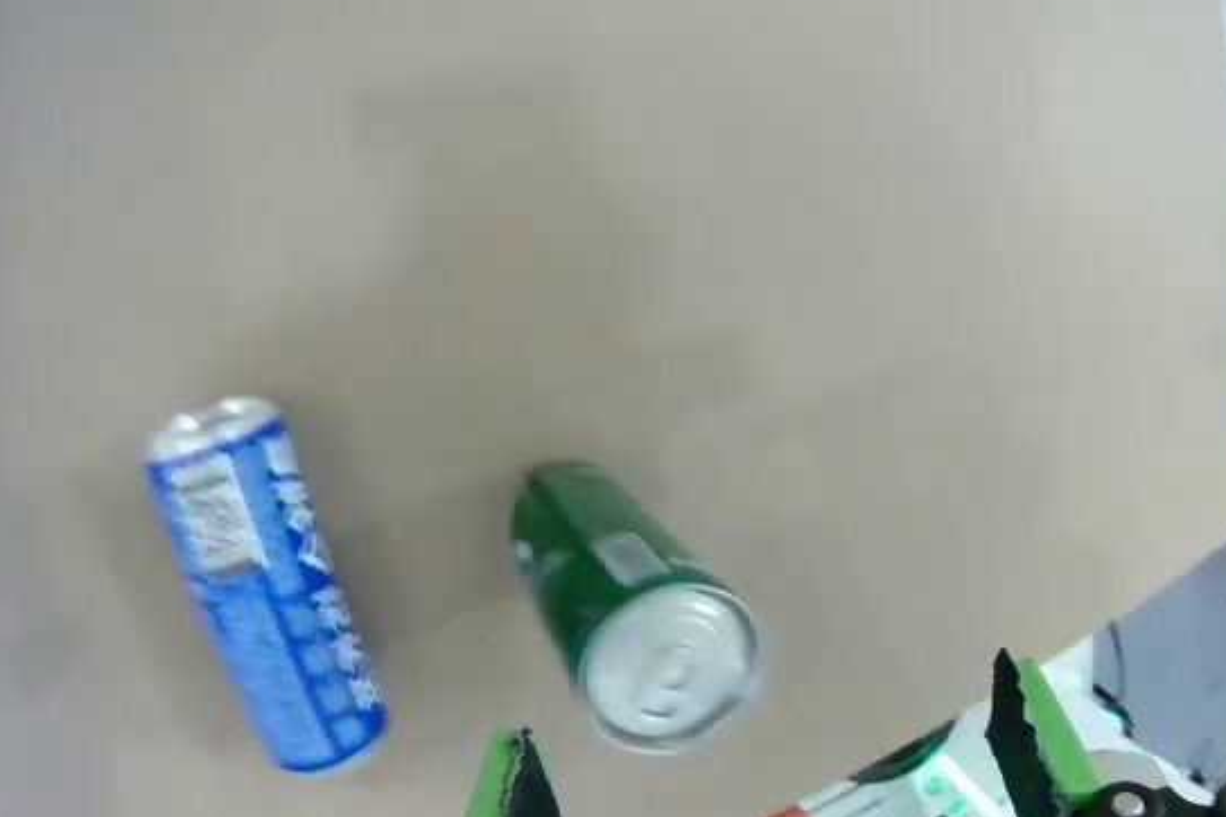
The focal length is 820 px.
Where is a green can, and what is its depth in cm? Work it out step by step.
Position in the image: (655, 637)
Opposite edges: (554, 639), (694, 560)
Span in pixels = sqrt((694 - 554)^2 + (639 - 560)^2) = 161 px
Physical span ≈ 4.5 cm
Distance from the camera = focal length * physical span / span in pixels = 820 * 4.5 / 161 = 22.9 cm
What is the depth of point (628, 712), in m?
0.215
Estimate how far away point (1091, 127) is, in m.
0.384
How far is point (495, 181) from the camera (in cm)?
28.1
